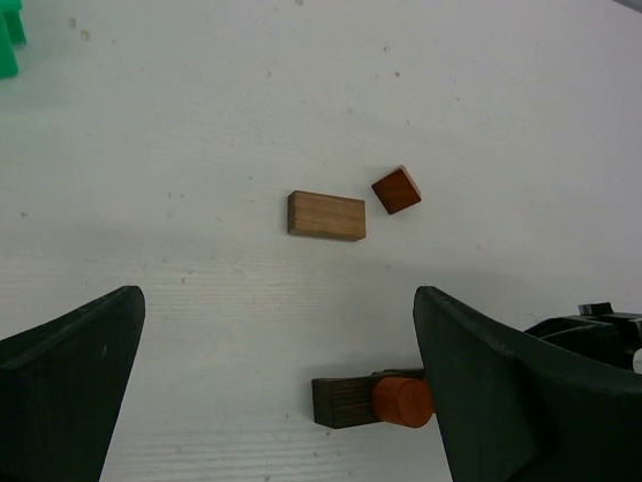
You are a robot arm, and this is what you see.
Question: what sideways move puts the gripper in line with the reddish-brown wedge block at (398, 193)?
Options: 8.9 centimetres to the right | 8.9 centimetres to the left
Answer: 8.9 centimetres to the right

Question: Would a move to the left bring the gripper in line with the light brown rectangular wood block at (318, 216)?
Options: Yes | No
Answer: No

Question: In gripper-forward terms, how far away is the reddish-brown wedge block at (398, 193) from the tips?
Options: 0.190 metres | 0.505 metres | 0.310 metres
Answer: 0.190 metres

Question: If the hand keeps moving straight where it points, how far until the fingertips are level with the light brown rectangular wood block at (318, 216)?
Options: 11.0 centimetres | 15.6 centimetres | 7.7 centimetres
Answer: 15.6 centimetres

